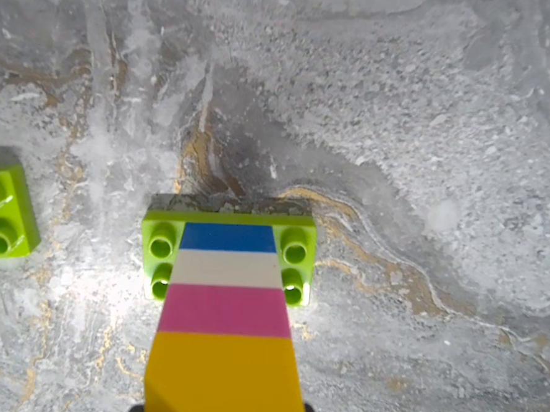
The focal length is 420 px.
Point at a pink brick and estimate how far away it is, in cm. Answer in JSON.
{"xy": [212, 311], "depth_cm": 10.4}
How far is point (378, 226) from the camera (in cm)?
15.9
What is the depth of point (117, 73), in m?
0.144
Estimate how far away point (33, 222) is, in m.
0.159
